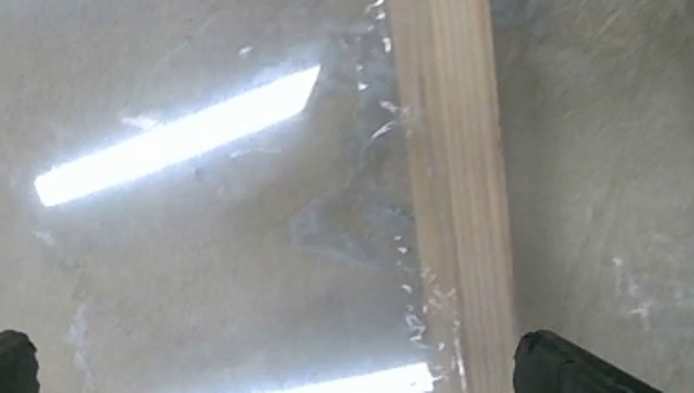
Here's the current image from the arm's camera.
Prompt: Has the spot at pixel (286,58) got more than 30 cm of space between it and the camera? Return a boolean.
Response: False

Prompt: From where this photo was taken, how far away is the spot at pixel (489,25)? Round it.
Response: 17 cm

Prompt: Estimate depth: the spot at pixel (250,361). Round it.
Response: 21 cm

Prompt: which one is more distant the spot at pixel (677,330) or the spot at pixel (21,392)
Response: The spot at pixel (677,330)

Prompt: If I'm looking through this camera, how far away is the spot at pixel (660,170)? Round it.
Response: 19 cm

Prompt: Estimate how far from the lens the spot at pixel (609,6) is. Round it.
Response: 18 cm

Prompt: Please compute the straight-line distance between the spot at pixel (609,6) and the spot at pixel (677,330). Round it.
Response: 7 cm

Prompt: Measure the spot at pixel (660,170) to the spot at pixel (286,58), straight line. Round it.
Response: 9 cm

